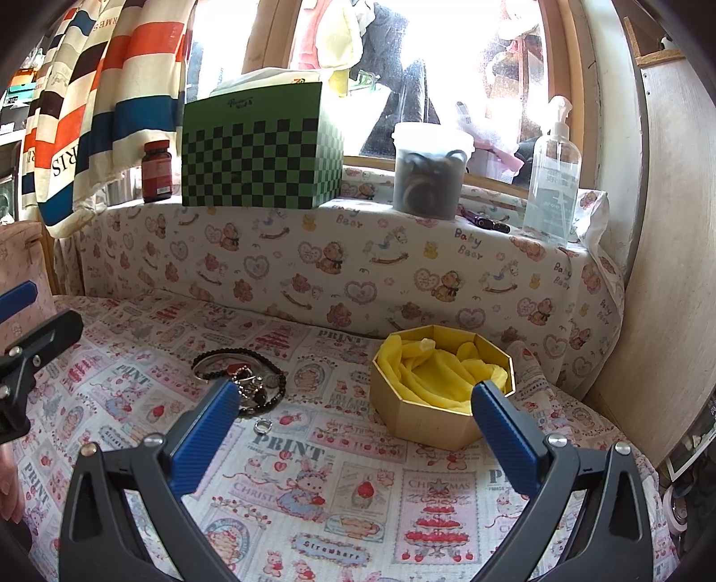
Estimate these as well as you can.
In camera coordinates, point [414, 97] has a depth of 530 mm.
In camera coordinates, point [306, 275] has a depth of 311 mm.
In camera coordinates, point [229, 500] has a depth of 124 mm.
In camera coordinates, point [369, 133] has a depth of 671 mm.
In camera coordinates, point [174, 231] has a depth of 311 mm.
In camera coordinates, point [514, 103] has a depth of 572 mm.
